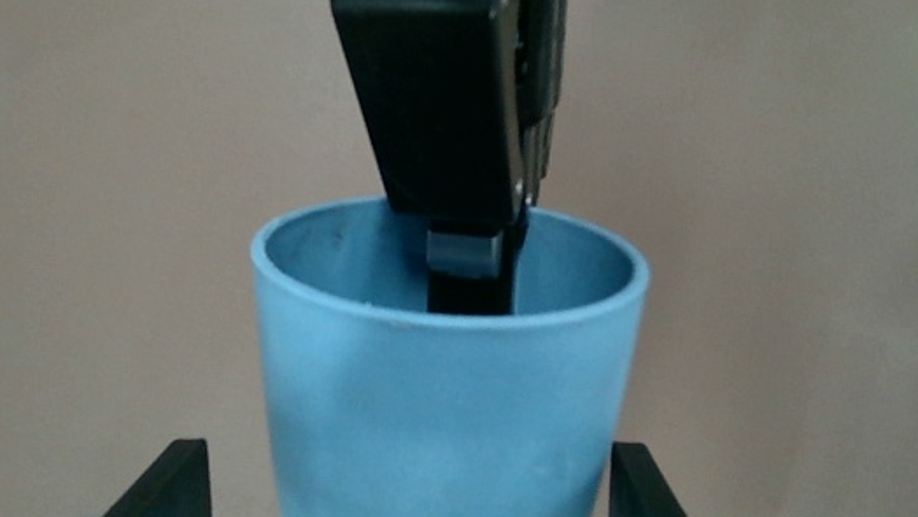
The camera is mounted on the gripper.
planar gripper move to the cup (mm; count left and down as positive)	[-8, -26]
